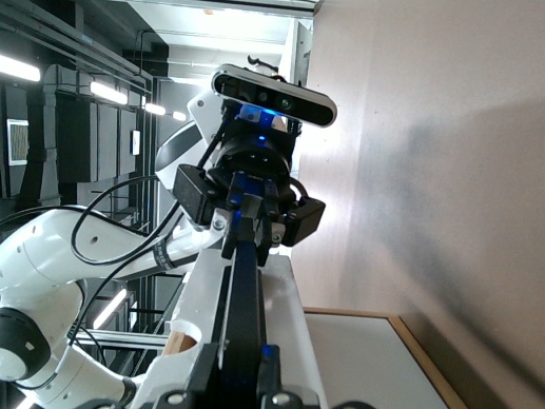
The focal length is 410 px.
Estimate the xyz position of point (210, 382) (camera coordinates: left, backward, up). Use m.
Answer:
(0.020, -0.131, -0.058)

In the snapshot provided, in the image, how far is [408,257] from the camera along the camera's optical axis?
0.38m

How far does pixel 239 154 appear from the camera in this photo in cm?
33.0

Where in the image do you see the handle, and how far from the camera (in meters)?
(246, 293), 0.179 meters

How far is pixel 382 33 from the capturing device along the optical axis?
1.789 ft

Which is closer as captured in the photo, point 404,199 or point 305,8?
point 404,199

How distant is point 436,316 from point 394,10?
1.213ft

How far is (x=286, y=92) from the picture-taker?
0.33 metres

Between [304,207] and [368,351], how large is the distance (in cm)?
12.7

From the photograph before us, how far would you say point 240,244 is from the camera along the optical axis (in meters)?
0.24

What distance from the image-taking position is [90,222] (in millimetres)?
559

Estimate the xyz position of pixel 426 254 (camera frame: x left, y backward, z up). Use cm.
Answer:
(-13.0, -34.3, -4.2)

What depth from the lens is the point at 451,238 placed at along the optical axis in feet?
0.99

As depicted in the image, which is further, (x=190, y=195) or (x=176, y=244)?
(x=176, y=244)

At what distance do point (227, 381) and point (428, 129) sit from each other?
306 mm

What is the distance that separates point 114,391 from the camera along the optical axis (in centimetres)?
70.3

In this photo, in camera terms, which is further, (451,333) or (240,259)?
(451,333)

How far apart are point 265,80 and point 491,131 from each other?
168mm
